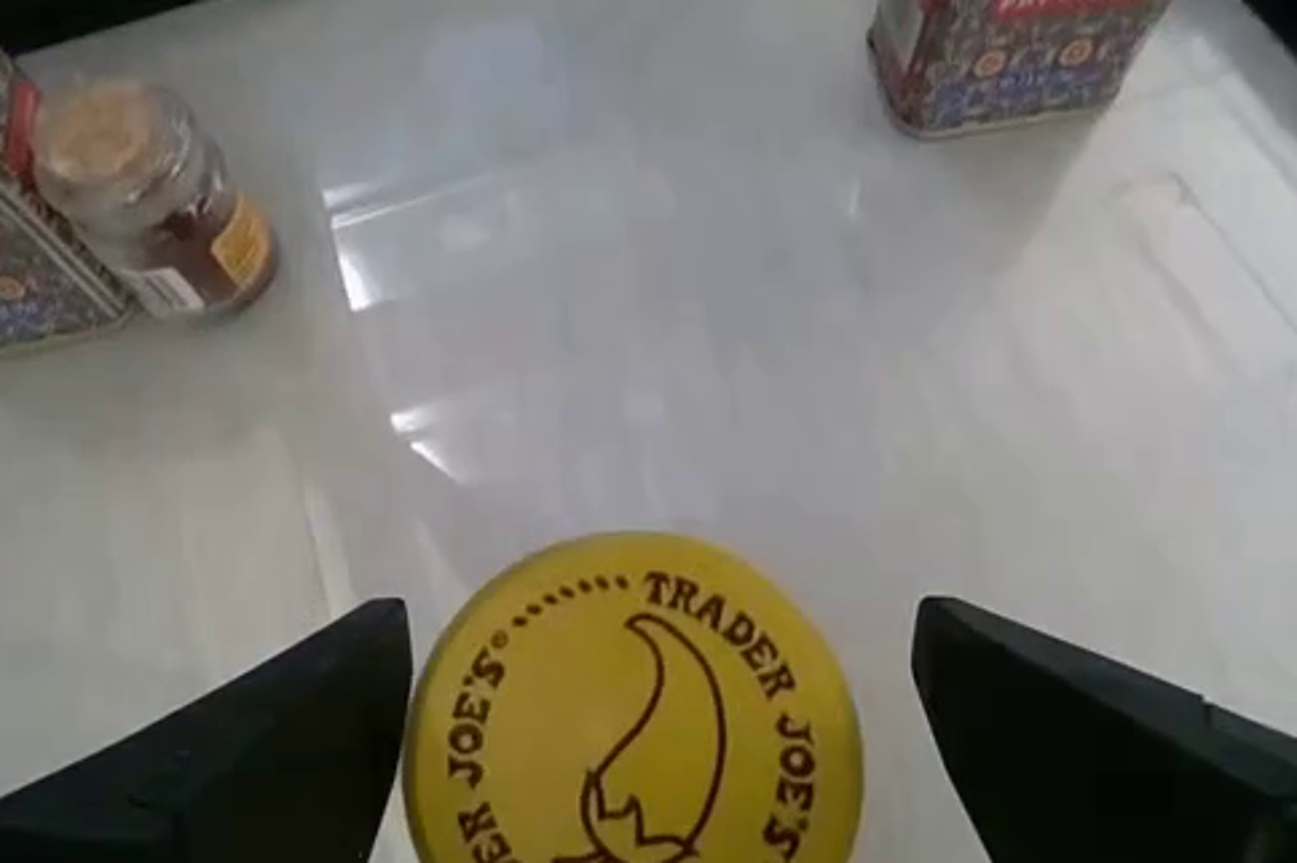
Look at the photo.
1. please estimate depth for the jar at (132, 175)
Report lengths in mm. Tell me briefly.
The depth of the jar at (132, 175) is 208 mm.
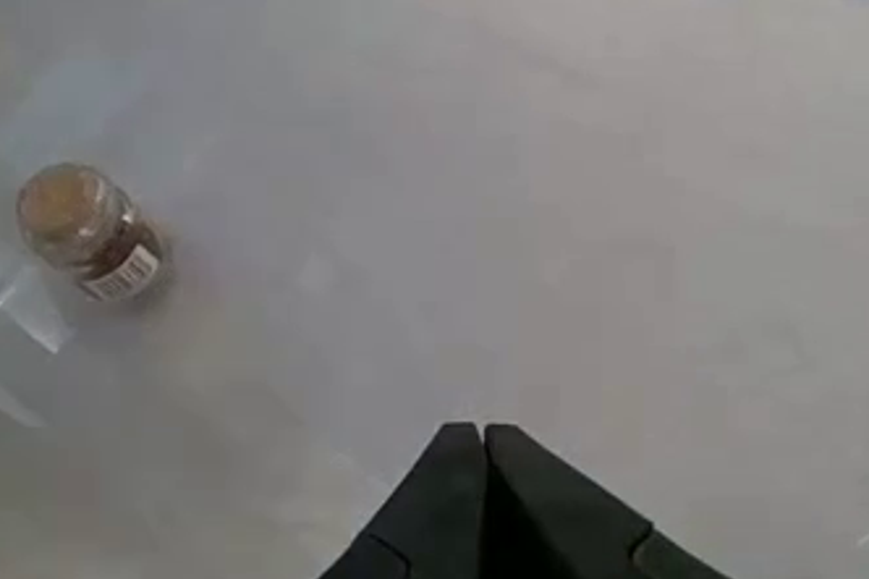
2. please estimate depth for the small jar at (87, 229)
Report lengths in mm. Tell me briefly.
The depth of the small jar at (87, 229) is 316 mm.
